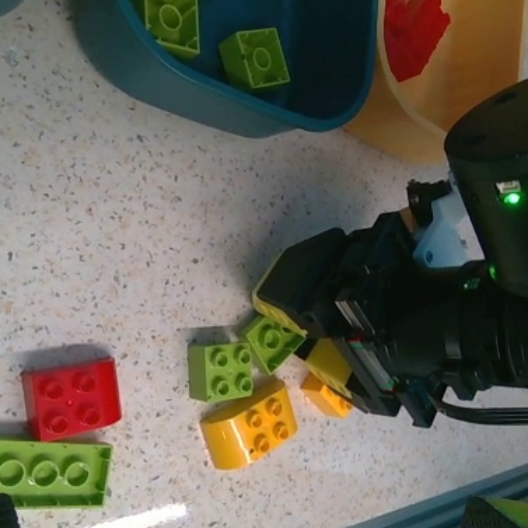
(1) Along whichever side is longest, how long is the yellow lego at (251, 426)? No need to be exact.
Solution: ~6 cm.
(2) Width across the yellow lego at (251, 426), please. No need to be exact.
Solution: ~4 cm.
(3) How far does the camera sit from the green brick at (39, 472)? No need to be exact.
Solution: ~26 cm.
